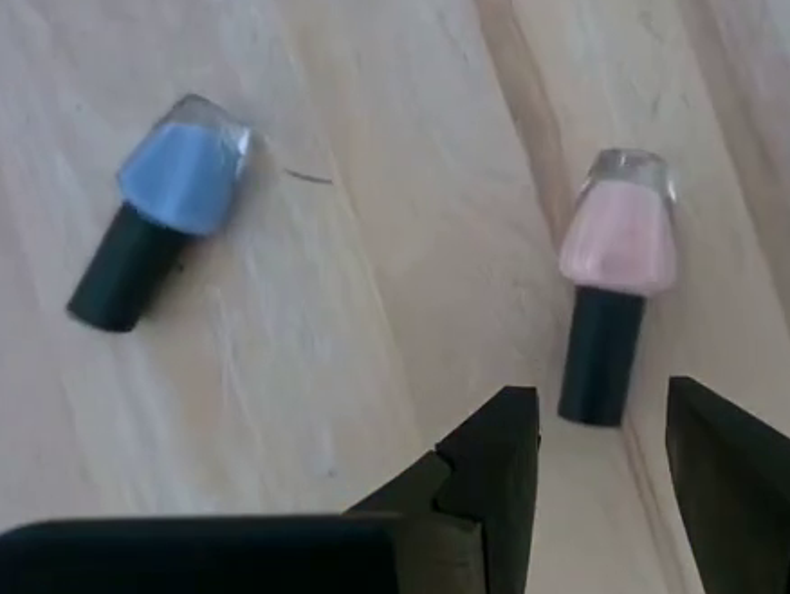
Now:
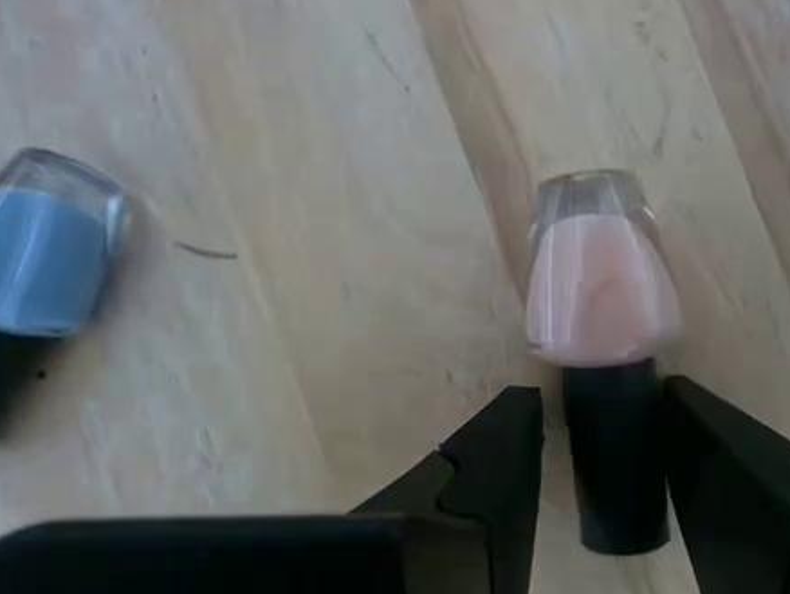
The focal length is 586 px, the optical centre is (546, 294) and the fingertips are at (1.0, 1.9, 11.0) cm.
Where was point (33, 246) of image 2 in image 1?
[189, 166]
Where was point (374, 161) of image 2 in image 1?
[438, 113]
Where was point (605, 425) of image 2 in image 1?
[602, 328]
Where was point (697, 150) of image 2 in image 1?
[684, 110]
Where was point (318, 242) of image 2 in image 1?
[394, 174]
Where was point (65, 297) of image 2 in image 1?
[207, 206]
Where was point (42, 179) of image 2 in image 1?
[196, 118]
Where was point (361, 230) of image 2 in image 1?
[427, 165]
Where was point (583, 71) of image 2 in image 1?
[600, 46]
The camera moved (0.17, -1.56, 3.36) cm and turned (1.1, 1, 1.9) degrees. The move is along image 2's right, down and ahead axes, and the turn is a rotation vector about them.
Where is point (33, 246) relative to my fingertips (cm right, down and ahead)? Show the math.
Same point in image 1: (189, 166)
Lens distortion: small
Corrected for the turn = (189, 166) rotated by (-1.1, -1, -1.9) degrees = (172, 189)
Disparity in x = 172 - 33 = 139 px
Pixels from centre = 172 - 546 = -374 px
Depth = (focal length * move right - pixels from centre * move ahead) / disparity = (586 * 0.17 - (-374) * 3.36) / 139 = (99.62 - (-1256.64)) / 139 = 1356.26 / 139 = 9.8 cm
Right of the camera = (x - centre x) * depth / focal length = (33 - 546) * 9.8 / 586 = -8.6 cm
Down from the camera = (y - centre y) * depth / focal length = (246 - 294) * 9.8 / 586 = -0.8 cm
From the fingertips = (right, down, depth) - fingertips = (-8.6, -0.8, 9.8) - (1.0, 1.9, 11.0) = (-9.6, -2.7, -1.2) cm
Between the fingers? no
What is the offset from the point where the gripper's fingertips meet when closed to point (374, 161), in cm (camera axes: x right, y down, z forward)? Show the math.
Same point in image 1: (438, 113)
Lens distortion: small
Corrected for the turn = (438, 113) rotated by (-1.1, -1, -1.9) degrees = (422, 128)
Disparity in x = 422 - 374 = 48 px
Pixels from centre = 422 - 546 = -124 px
Depth = (focal length * move right - pixels from centre * move ahead) / disparity = (586 * 0.17 - (-124) * 3.36) / 48 = (99.62 - (-416.64)) / 48 = 516.26 / 48 = 10.8 cm
Right of the camera = (x - centre x) * depth / focal length = (374 - 546) * 10.8 / 586 = -3.2 cm
Down from the camera = (y - centre y) * depth / focal length = (161 - 294) * 10.8 / 586 = -2.5 cm
From the fingertips = (right, down, depth) - fingertips = (-3.2, -2.5, 10.8) - (1.0, 1.9, 11.0) = (-4.2, -4.4, -0.2) cm
Between the fingers? no
